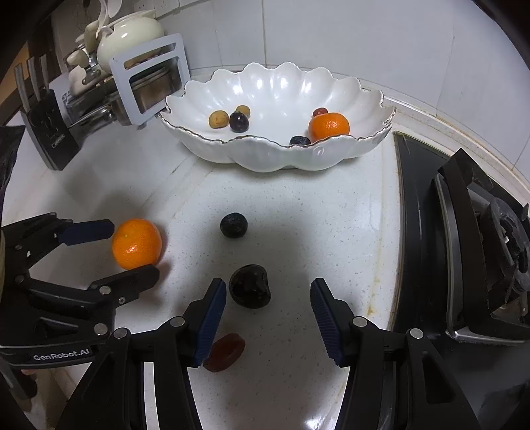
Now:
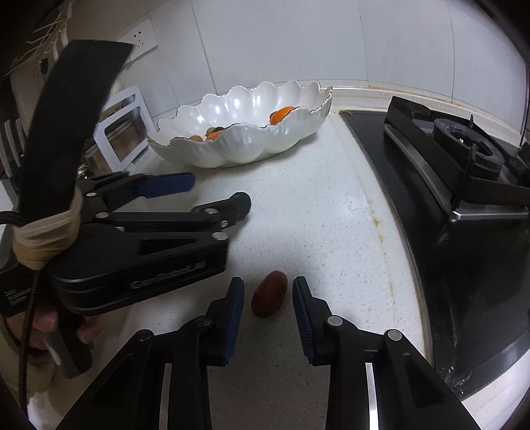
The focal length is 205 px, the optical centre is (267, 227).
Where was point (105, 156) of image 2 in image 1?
[125, 106]
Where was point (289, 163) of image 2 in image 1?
[311, 186]
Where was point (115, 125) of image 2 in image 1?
[146, 72]
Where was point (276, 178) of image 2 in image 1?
[288, 203]
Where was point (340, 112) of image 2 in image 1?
[395, 133]
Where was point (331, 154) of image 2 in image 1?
[363, 192]
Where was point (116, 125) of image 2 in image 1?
[148, 72]
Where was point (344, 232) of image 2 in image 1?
hidden
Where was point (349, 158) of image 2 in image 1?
[382, 205]
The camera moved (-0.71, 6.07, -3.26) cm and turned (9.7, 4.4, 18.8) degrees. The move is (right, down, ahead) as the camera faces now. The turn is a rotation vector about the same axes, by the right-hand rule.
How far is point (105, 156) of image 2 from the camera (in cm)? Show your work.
Match in image 1: (125, 106)
Lens distortion: too large to triangulate
Depth by eye ≈ 28.7 cm
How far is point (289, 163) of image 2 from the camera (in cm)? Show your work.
Match in image 1: (311, 186)
Lens distortion: small
With the camera's turn undone = (311, 186) rotated by (-9.7, -4.4, -18.8) degrees = (285, 212)
Parallax in y = 212 - 163 = 49 px
Pixels from centre = 212 - 227 = -15 px
Depth = (focal length × move down - pixels from centre × move ahead) / parallax = (205 × 6.07 - (-15) × (-3.26)) / 49 = (1244.35 - 48.9) / 49 = 1195.45 / 49 = 24.4 cm
